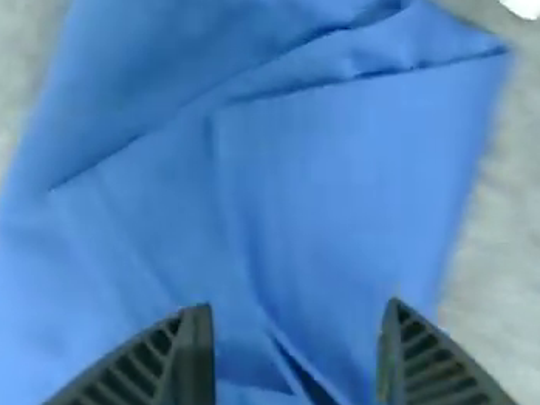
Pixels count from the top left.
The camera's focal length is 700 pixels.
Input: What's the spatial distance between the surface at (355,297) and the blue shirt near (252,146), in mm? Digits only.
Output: 53
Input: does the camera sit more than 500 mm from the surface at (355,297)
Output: No
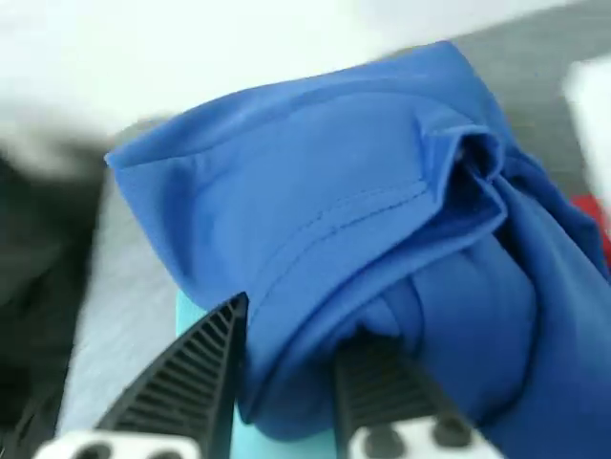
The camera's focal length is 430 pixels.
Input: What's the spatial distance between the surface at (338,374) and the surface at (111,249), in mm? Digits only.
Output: 471
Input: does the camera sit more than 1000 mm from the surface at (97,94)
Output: No
